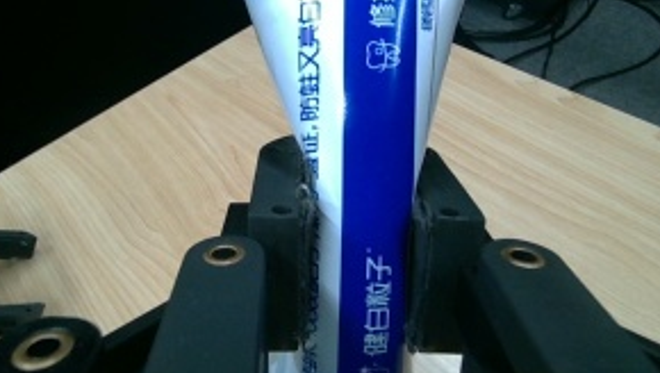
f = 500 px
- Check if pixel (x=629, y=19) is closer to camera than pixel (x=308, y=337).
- no
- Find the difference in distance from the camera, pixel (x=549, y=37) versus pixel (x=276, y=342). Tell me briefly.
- About 1408 millimeters.
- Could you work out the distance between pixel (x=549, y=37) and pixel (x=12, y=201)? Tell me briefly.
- 1495 millimeters or so.
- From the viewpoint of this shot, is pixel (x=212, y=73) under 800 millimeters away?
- yes
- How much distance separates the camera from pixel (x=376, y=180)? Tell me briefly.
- Looks like 84 millimeters.
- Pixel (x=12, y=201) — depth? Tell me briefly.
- Depth: 422 millimeters.
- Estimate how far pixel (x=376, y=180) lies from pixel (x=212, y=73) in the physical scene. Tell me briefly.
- Just about 454 millimeters.
